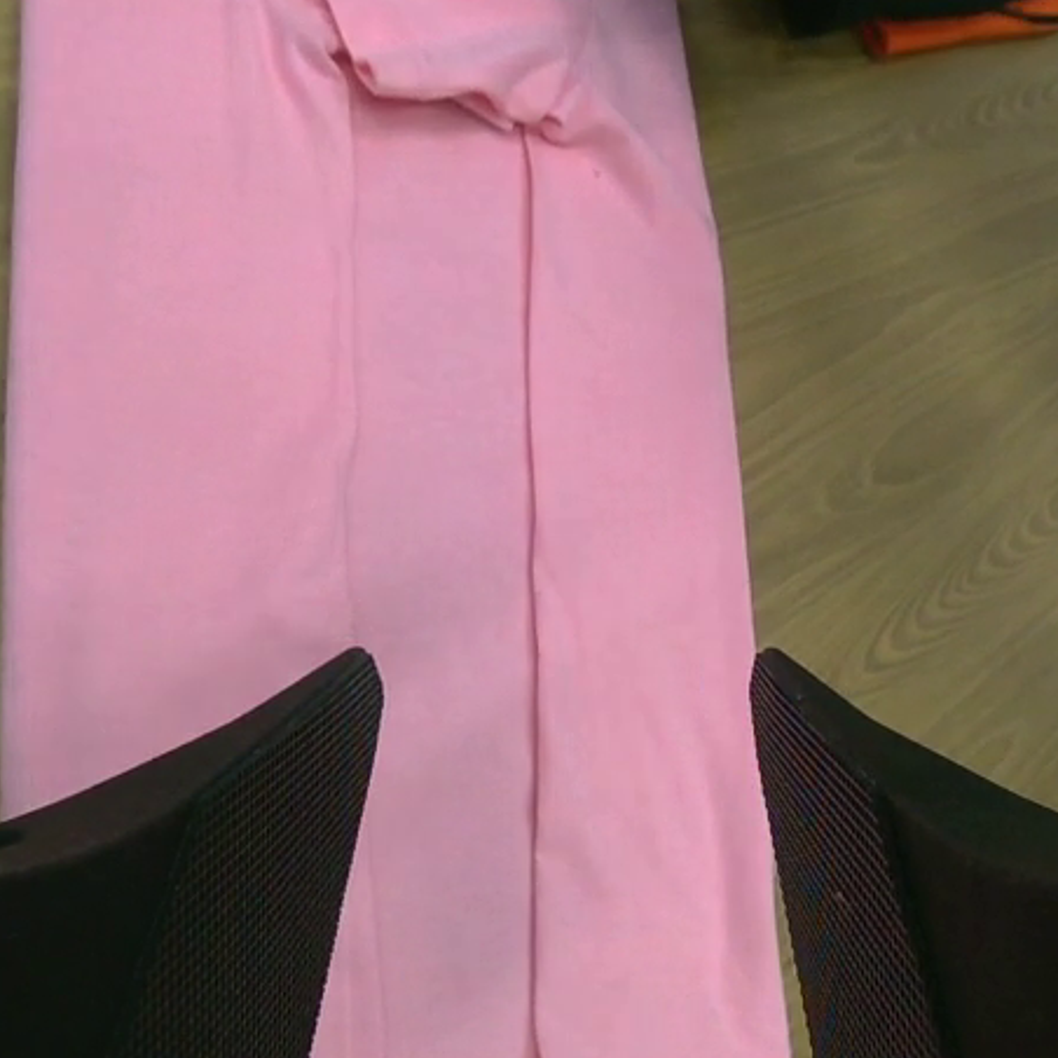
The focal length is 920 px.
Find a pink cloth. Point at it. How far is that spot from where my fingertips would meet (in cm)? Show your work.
Where the fingertips would meet: at (563, 658), depth: about 14.9 cm
Pink cloth: at (371, 368), depth: about 30.0 cm
Forward = object depth - fingertip depth = 30.0 - 14.9 = 15.1 cm
Right of the fingertips: about -6.9 cm
Down from the fingertips: about -7.9 cm
Total distance = sqrt(forward^2 + right^2 + down^2) = sqrt(15.1^2 + (-6.9)^2 + (-7.9)^2) = 18.4 cm
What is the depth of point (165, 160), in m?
0.28
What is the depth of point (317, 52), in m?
0.31
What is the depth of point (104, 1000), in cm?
6.8
